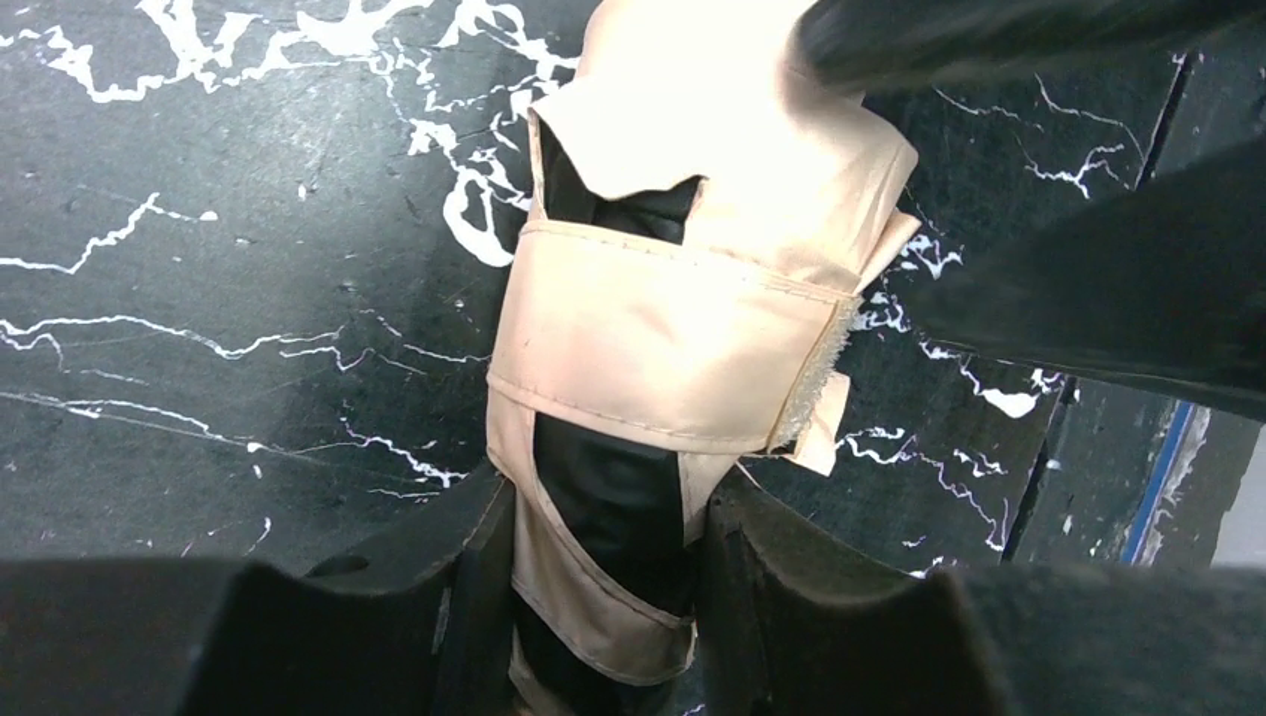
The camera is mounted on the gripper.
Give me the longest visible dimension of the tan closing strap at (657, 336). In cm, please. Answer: 5.1 cm.
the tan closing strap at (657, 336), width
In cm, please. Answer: 3.0 cm.
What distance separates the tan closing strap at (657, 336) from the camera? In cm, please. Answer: 9.6 cm.
